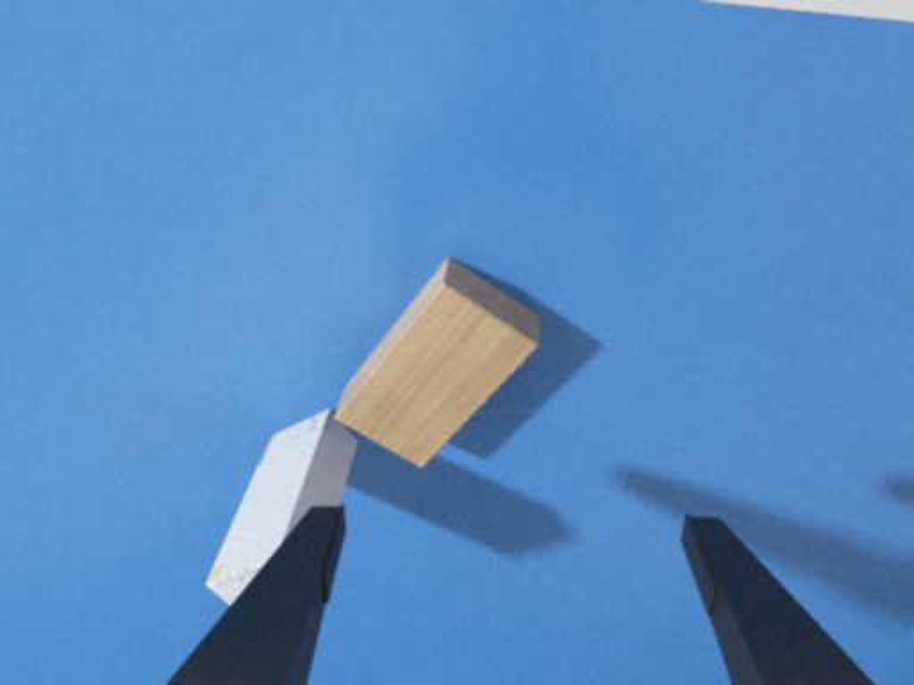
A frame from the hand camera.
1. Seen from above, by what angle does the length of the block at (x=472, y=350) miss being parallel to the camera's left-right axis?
approx. 55 degrees
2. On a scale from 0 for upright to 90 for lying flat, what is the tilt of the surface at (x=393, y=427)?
approx. 90 degrees
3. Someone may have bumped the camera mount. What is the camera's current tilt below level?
approx. 56 degrees
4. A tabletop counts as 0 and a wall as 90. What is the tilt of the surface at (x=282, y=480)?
approx. 90 degrees
